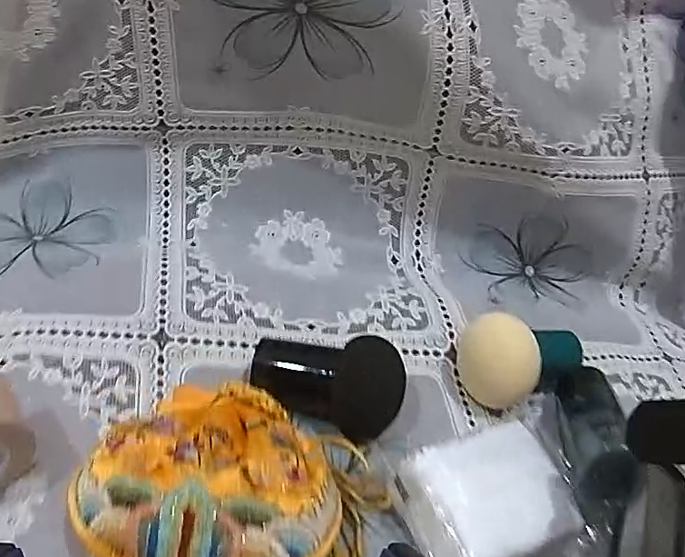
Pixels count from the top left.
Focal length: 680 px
What depth does the camera see the spot at <541, 103> at?
A: 18 centimetres
B: 30 centimetres
B

From this vantage point, how far off is the spot at <359, 290>?
A: 31 centimetres
B: 18 centimetres
A

What's the range from the camera to the spot at <73, 223>?
A: 14 centimetres
B: 30 centimetres
B

What distance is the spot at <93, 358> from the camera at?
A: 44 centimetres
B: 25 centimetres
B

Compare the depth of the spot at <321, 171> and the spot at <3, 82>; which is closer to the camera?
A: the spot at <321, 171>
B: the spot at <3, 82>
B

Tell me how far it is between the spot at <562, 152> and the spot at <93, 358>.
A: 23 centimetres
B: 7 centimetres
C: 12 centimetres
A

